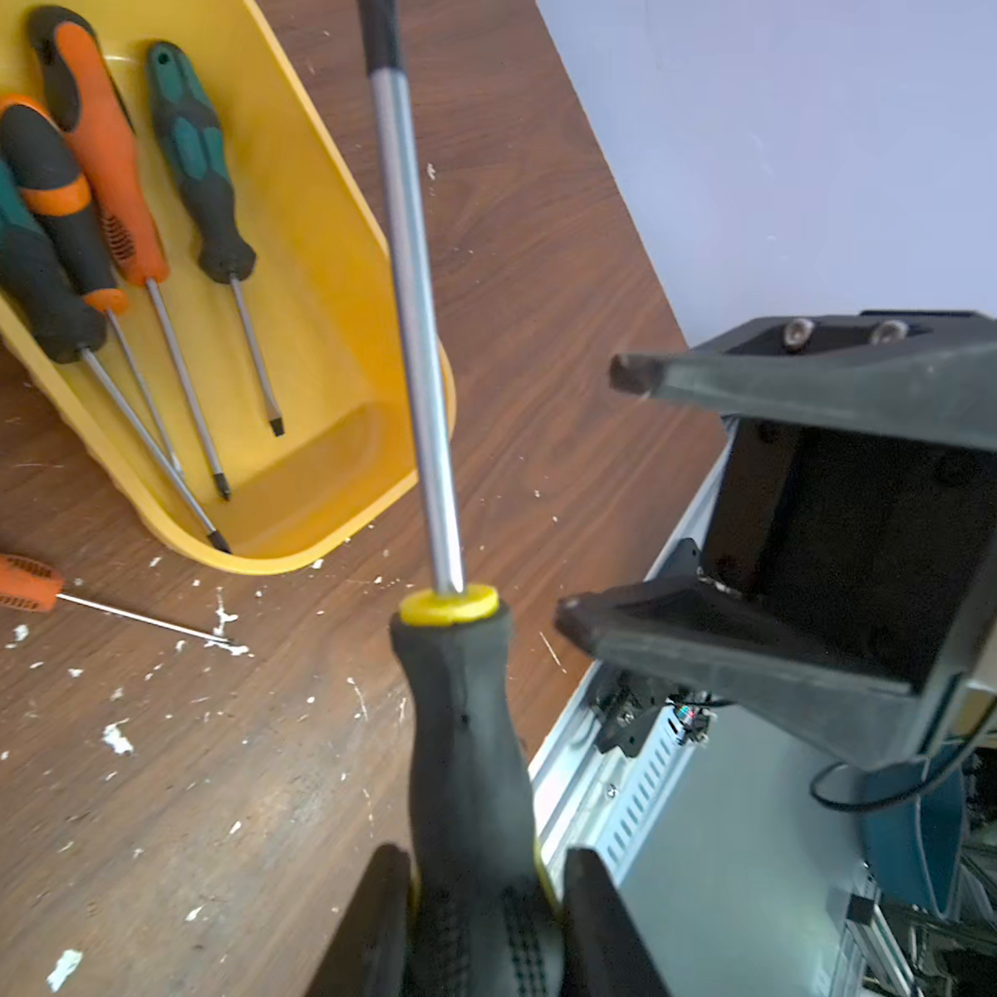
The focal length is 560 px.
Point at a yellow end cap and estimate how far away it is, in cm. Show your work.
Position in the image: (424, 611)
Edge pixels: (398, 612), (498, 600)
Size in the image = √((498 − 398)² + (612 − 600)²) = 101 px
True size ≈ 1.4 cm
Depth = focal length × true size / size in the image = 560 × 1.4 / 101 = 7.8 cm
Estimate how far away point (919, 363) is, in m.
0.100
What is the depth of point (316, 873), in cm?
28.9
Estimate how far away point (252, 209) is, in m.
0.305
